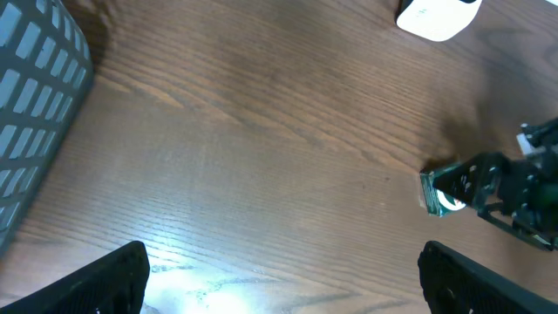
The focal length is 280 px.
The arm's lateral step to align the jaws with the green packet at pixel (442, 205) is 0.225 m to the right.
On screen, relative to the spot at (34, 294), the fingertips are higher.
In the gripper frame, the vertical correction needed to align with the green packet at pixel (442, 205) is 0.160 m down.
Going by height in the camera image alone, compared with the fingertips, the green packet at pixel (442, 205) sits higher.
